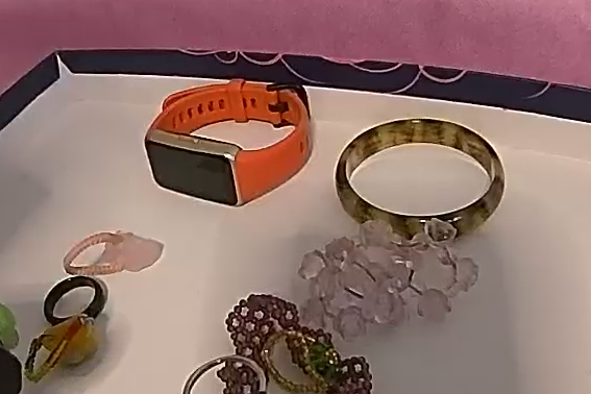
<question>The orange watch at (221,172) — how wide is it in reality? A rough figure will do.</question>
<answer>To fit around the orange watch at (221,172), the fingers should spread 63 mm.</answer>
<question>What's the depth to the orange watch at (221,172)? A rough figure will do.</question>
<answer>The camera sees the orange watch at (221,172) at a depth of 232 mm.</answer>
